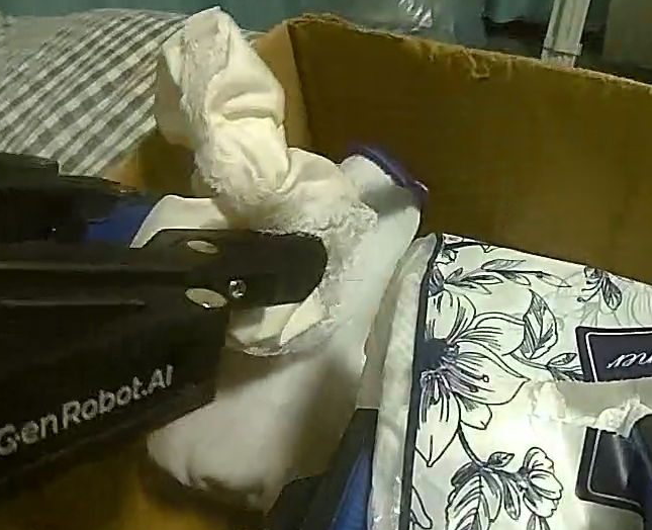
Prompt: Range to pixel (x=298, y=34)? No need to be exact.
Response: 20cm.

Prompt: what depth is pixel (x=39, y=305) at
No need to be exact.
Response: 7cm.

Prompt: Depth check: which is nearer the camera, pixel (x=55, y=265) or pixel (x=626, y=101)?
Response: Pixel (x=55, y=265).

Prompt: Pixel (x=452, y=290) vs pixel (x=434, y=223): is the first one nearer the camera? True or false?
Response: True.

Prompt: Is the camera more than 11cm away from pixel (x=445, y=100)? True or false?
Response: True.

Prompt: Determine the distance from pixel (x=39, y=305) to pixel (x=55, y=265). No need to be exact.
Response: 1cm.

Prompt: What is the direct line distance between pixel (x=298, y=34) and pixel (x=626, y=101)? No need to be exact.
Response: 11cm.

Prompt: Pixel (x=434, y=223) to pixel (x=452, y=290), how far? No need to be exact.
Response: 12cm.

